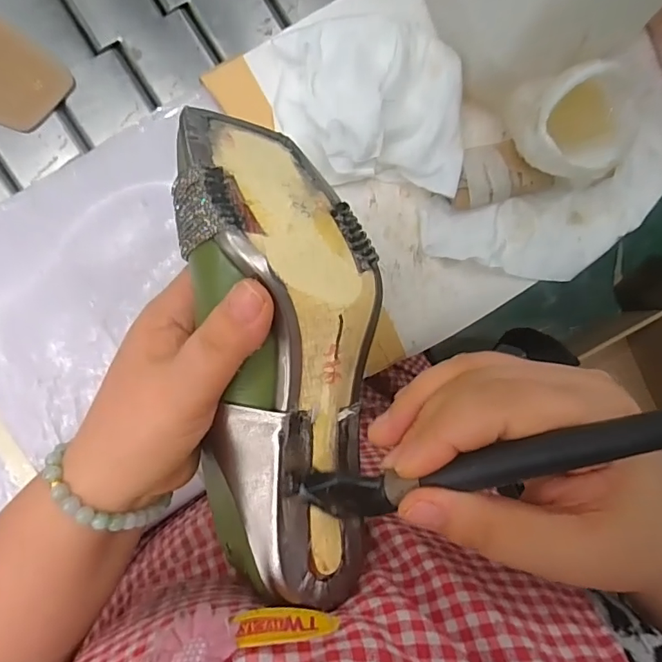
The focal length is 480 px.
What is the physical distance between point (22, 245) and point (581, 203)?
41.6 centimetres

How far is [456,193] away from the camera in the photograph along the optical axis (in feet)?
1.15

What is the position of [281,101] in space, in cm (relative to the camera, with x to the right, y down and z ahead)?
(-3.5, -16.3, 34.3)

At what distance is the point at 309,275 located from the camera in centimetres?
20.1

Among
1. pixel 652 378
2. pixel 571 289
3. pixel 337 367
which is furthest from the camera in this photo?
pixel 571 289

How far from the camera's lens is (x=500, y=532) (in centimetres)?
16.7

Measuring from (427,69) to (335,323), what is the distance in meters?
0.23

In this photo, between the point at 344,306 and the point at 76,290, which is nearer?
the point at 344,306

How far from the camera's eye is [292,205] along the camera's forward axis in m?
0.21

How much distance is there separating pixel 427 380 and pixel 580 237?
0.795 feet

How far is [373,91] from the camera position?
324 millimetres

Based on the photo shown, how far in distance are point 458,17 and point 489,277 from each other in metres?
0.18

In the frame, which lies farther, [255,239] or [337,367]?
[337,367]

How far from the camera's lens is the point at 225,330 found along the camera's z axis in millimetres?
185

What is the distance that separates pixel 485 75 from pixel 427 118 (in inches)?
1.77

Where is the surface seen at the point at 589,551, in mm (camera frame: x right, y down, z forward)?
(92, 78, 172)

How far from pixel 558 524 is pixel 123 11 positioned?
1.530 feet

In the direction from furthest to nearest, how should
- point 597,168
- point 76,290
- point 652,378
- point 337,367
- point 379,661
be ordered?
point 652,378
point 76,290
point 597,168
point 337,367
point 379,661

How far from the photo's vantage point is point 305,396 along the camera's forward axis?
0.21 metres

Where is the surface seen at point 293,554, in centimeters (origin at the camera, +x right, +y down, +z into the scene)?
(-1.6, 9.4, 20.4)

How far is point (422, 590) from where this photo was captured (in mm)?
221

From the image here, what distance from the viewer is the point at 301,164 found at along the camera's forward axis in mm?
241

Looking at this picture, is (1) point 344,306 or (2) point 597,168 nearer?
(1) point 344,306
